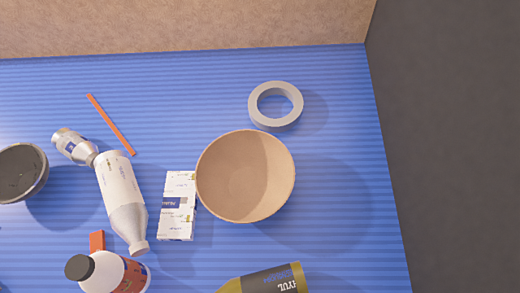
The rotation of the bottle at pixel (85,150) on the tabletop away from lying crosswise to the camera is 33 deg.
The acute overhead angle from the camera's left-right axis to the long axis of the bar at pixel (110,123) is 49 deg.
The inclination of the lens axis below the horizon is 62 deg.
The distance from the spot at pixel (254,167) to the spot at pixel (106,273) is 12 inches.
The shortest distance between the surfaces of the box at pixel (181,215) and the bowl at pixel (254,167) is 1 inch.
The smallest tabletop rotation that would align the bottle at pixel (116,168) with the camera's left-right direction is 63 deg.
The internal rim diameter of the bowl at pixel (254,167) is 6 inches.
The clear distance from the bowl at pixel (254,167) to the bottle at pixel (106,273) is 5 inches.
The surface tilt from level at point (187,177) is 0 deg.
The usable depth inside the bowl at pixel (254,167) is 2 inches.
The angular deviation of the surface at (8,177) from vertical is 40 deg.
